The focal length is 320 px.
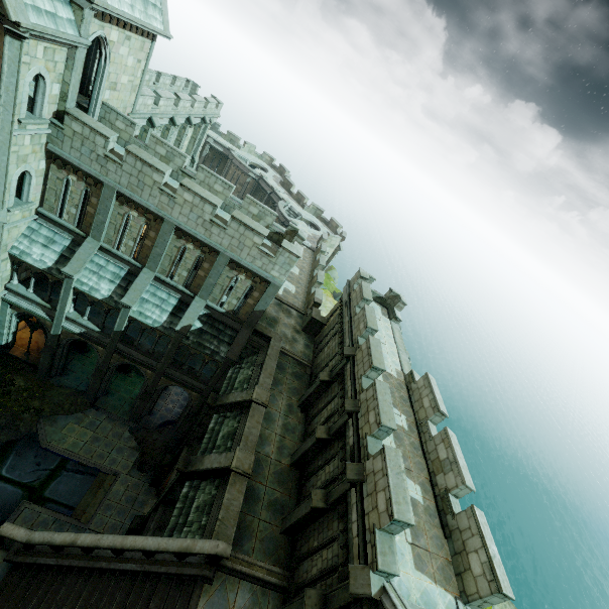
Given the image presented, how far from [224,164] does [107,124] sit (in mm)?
34471

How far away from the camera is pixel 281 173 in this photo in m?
54.6

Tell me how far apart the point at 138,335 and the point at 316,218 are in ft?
111

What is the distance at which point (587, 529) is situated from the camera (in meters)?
74.1

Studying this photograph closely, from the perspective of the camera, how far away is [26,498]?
17.4 metres

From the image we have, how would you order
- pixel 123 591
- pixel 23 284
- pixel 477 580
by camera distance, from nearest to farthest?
1. pixel 477 580
2. pixel 123 591
3. pixel 23 284

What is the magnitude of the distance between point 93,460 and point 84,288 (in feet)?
35.1

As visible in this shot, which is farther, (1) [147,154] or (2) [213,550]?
(1) [147,154]

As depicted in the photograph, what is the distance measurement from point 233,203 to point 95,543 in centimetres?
1668

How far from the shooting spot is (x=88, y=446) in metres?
20.4

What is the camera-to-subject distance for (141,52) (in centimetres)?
1815

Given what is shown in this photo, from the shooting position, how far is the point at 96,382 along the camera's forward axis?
69.1 ft

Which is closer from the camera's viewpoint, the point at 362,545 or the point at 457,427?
the point at 362,545

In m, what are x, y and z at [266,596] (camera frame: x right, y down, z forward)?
(-1.29, 9.94, 11.02)

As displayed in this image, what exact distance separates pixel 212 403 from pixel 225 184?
486 inches

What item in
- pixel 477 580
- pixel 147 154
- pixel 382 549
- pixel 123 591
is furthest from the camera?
pixel 147 154

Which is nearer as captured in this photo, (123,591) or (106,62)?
(123,591)

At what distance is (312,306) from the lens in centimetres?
2509

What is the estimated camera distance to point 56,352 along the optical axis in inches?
816

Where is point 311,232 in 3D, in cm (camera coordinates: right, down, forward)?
(84, -932, 4155)

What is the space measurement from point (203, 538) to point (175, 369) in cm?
1094

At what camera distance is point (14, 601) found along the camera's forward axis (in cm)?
1028

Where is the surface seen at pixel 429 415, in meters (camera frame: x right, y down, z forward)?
(5.50, 4.91, 14.21)
